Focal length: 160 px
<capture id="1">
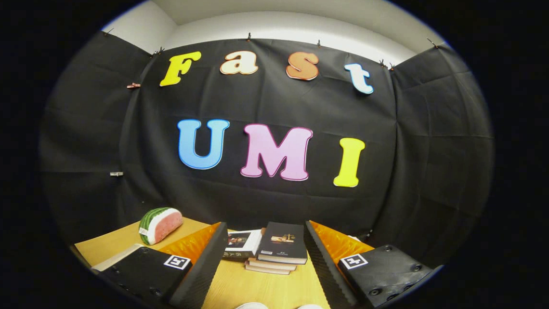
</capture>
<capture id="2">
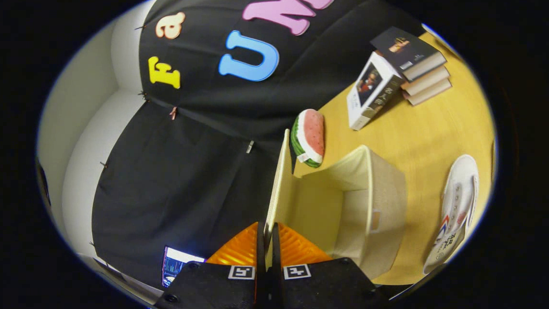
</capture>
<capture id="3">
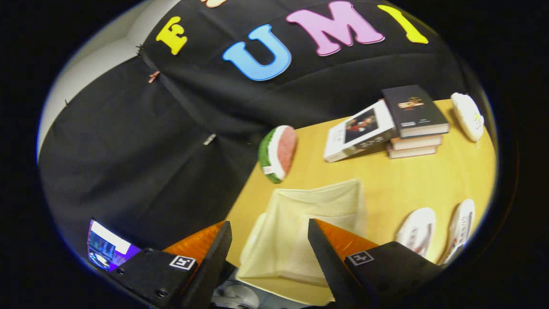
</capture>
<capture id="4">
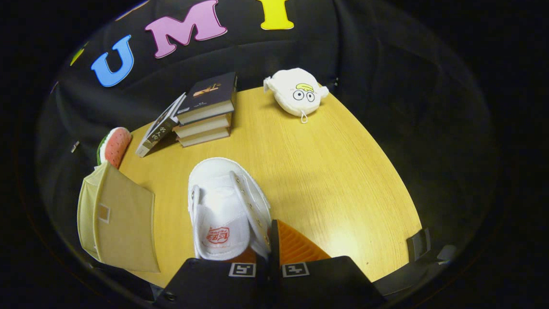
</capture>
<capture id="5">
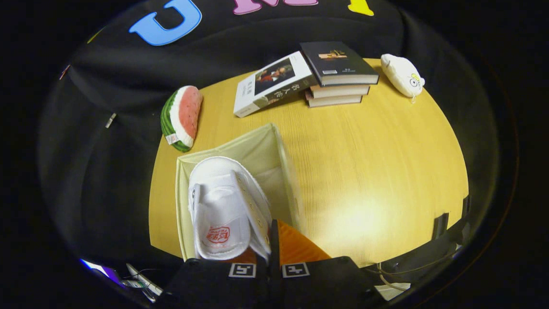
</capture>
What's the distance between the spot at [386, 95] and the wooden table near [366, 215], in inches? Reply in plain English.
About 16.8 inches.
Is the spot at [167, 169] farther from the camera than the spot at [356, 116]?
Yes
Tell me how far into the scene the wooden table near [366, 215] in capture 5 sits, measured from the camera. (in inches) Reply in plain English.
Estimated at 11.3 inches.
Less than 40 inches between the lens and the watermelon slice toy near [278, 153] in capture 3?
Yes
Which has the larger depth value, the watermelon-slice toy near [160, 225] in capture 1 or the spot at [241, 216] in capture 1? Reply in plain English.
It's the spot at [241, 216] in capture 1.
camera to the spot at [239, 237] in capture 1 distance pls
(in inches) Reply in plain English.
That's 20.5 inches.
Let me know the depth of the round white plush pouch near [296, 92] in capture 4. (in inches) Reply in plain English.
The camera is 15.5 inches from the round white plush pouch near [296, 92] in capture 4.
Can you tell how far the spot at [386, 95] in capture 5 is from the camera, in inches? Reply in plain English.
The camera is 15.3 inches from the spot at [386, 95] in capture 5.
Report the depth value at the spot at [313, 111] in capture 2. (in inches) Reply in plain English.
The spot at [313, 111] in capture 2 sits about 25.6 inches away.
